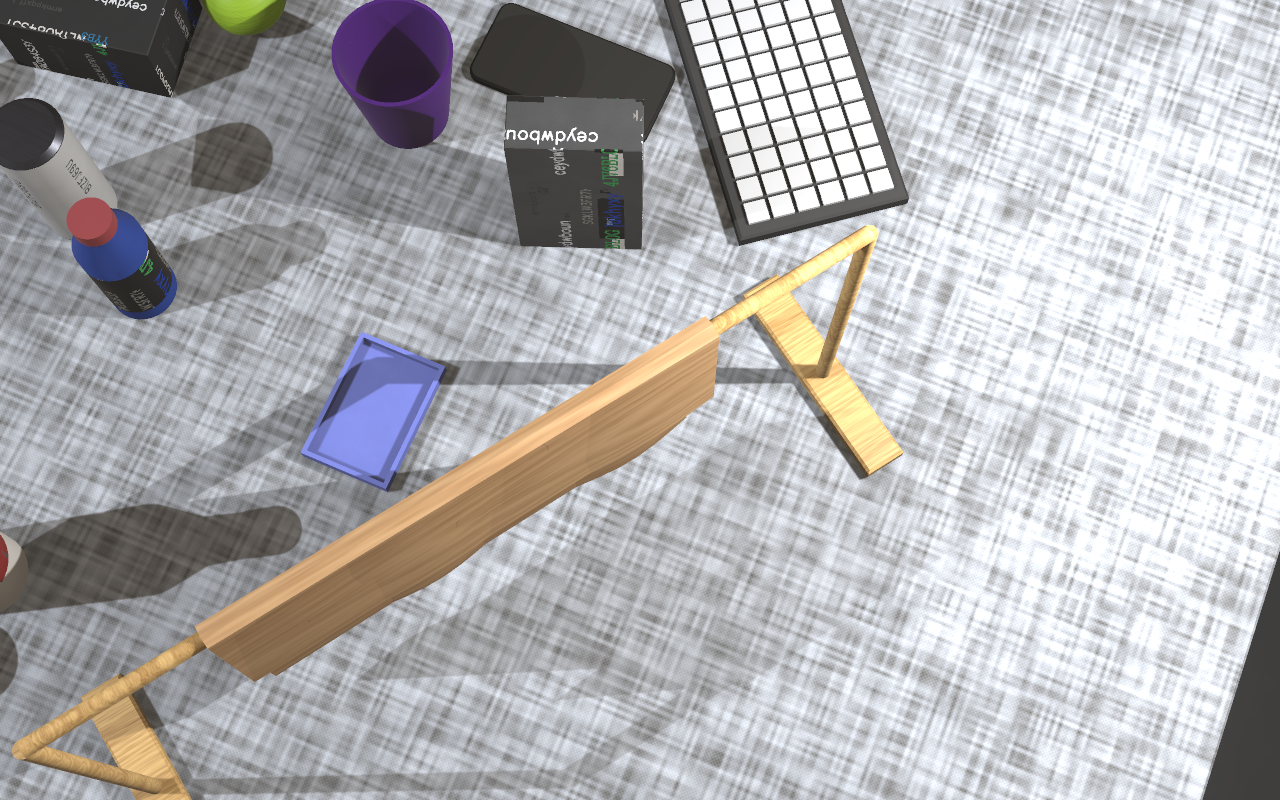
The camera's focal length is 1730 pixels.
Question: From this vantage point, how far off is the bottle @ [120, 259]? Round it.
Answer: 116 centimeters.

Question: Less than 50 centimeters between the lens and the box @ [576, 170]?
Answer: No.

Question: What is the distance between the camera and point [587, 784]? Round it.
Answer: 116 centimeters.

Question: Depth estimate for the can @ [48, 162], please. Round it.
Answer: 115 centimeters.

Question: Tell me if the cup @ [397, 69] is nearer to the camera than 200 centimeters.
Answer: Yes.

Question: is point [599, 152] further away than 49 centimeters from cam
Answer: Yes.

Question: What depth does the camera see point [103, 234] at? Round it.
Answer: 114 centimeters.

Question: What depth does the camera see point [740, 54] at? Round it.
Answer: 130 centimeters.

